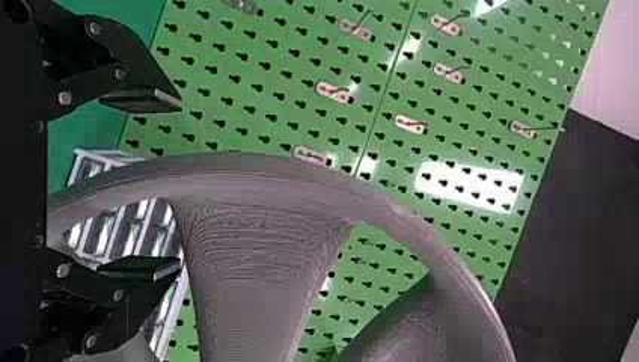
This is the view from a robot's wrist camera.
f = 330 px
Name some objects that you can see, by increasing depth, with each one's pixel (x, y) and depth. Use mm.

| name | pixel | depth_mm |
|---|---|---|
| white metal rack | [146, 227] | 536 |
| green pegboard | [416, 100] | 765 |

